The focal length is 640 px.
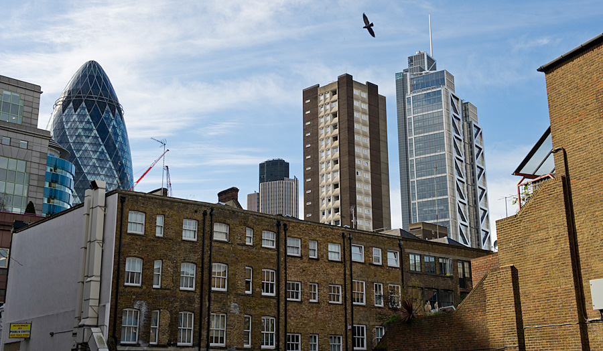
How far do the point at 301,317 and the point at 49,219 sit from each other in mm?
19354

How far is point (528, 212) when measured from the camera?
25.0 metres

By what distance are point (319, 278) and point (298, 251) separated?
105 inches

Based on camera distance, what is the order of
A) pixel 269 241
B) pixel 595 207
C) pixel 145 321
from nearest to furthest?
pixel 595 207
pixel 145 321
pixel 269 241

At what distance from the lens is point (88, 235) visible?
1587 inches

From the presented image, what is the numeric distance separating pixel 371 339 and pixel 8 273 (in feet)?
92.9

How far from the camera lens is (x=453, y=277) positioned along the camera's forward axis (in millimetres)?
56094

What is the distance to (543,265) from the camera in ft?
79.2

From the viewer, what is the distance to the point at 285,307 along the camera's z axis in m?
45.3

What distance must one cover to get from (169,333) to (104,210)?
28.8 feet

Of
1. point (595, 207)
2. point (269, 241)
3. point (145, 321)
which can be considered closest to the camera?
point (595, 207)

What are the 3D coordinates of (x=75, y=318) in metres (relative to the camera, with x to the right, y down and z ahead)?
(-13.92, 8.80, 39.19)

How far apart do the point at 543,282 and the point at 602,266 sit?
230 centimetres

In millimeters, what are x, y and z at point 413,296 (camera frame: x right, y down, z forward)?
(9237, 10014, 52719)

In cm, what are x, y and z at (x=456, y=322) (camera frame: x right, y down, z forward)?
(690, 654, 2831)

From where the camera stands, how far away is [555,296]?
23547mm

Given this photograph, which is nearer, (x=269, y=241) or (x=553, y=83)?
(x=553, y=83)

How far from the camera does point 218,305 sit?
42.2 metres

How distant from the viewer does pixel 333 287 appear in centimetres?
4859

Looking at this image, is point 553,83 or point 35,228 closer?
point 553,83

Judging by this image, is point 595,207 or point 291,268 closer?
point 595,207

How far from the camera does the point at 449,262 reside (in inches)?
2223

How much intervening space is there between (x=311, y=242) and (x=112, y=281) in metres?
15.7
